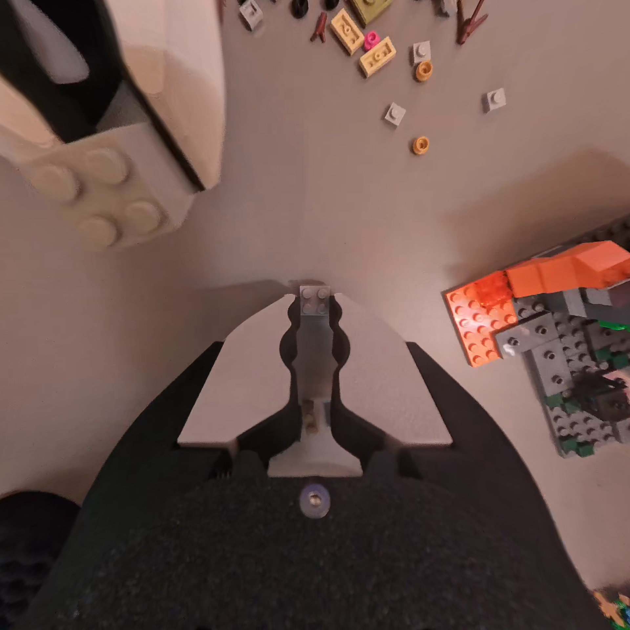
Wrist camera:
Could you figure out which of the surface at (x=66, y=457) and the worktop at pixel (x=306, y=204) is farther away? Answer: The surface at (x=66, y=457).
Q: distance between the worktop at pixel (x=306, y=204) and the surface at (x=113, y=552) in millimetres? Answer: 146 mm.
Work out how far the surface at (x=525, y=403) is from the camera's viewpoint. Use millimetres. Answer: 163 mm.
